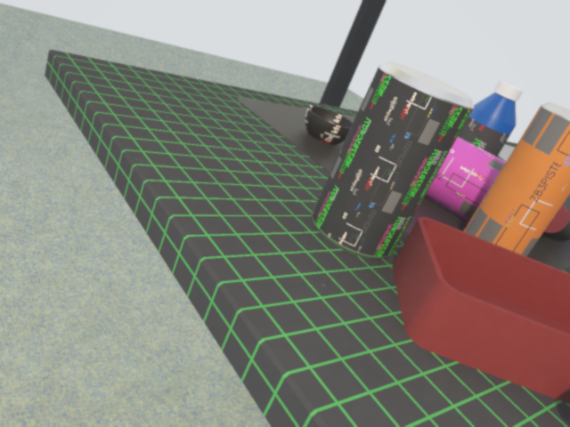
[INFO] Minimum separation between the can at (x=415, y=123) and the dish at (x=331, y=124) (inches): 6 inches
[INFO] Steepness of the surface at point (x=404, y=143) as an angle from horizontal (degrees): 90 deg
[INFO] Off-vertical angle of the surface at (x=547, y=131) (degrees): 0 deg
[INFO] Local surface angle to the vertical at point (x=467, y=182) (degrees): 11 deg
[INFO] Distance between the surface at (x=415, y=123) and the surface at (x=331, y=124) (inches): 9 inches
